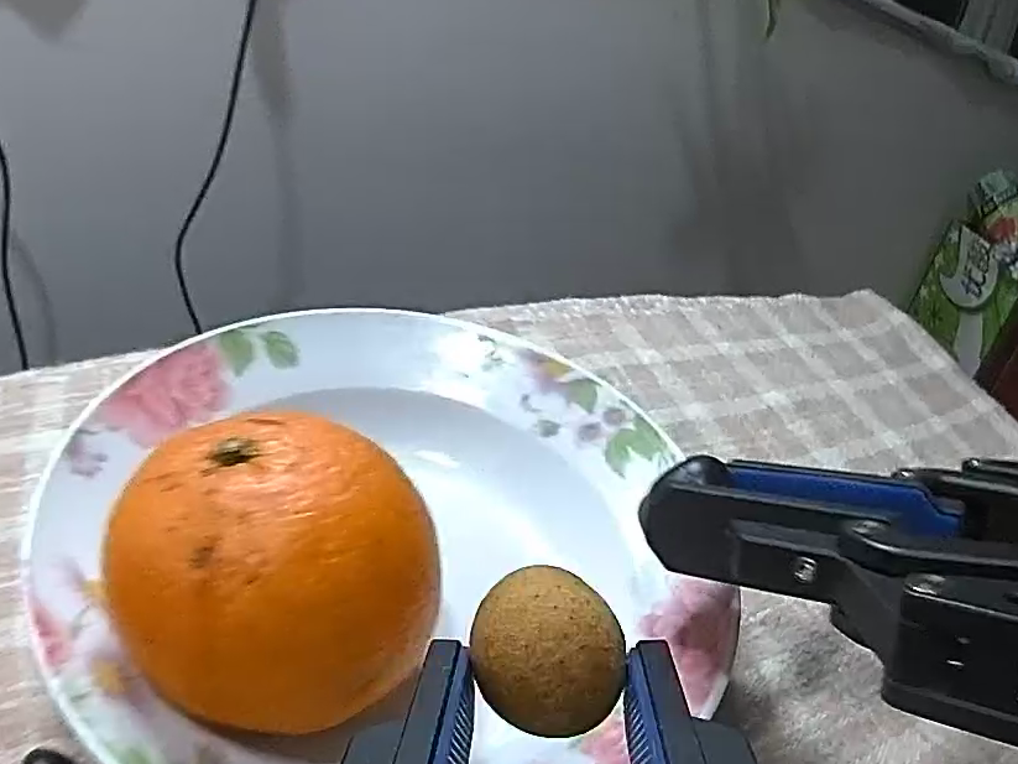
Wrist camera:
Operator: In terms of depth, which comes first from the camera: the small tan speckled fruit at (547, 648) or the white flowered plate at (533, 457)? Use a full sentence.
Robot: Between the small tan speckled fruit at (547, 648) and the white flowered plate at (533, 457), the lens is nearest to the small tan speckled fruit.
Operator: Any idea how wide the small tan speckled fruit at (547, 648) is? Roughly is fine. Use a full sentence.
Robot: To fit around the small tan speckled fruit at (547, 648), the fingers should spread 24 mm.
